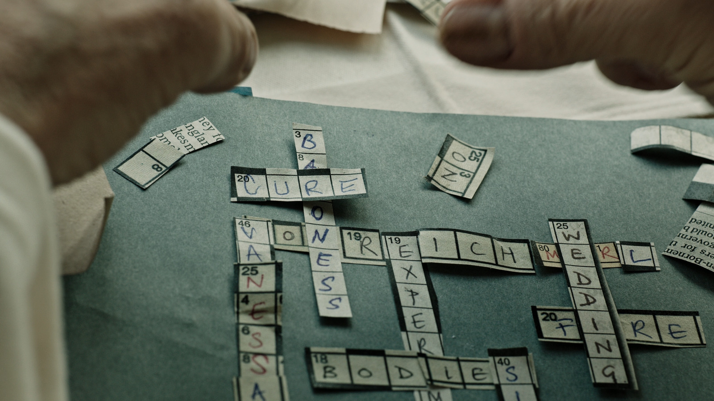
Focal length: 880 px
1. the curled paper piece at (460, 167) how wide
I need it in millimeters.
14 millimeters
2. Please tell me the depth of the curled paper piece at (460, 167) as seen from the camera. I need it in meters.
0.200 meters
